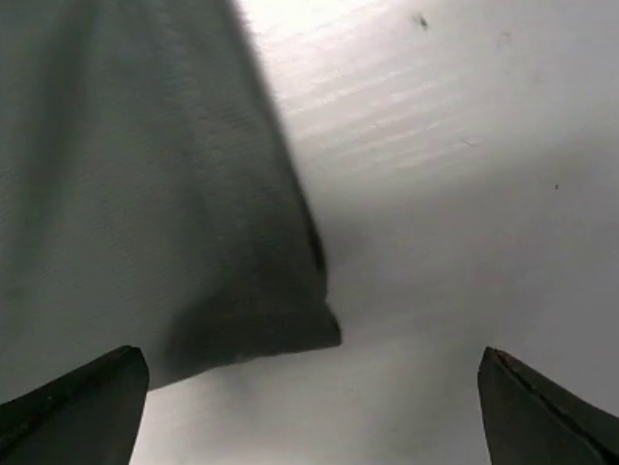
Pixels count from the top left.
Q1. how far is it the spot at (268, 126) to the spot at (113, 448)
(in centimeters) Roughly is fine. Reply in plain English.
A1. As the crow flies, the spot at (268, 126) to the spot at (113, 448) is 7 cm.

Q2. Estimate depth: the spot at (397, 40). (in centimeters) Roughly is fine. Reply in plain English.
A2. Along the camera's viewing axis, the spot at (397, 40) is 13 cm out.

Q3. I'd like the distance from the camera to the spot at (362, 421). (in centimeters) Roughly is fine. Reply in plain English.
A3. Looking through the camera, the spot at (362, 421) is about 16 cm away.

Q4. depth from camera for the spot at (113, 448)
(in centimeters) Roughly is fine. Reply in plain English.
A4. Seen from the camera, the spot at (113, 448) lies at a depth of 13 cm.

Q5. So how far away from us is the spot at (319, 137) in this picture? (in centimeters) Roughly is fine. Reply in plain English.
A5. The spot at (319, 137) has a depth from the camera of 14 cm.

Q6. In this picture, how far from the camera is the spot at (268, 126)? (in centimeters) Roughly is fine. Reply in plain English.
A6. The camera is separated from the spot at (268, 126) by 14 cm.

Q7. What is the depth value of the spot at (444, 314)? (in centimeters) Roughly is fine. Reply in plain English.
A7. From where the picture was taken, the spot at (444, 314) is about 15 cm away.

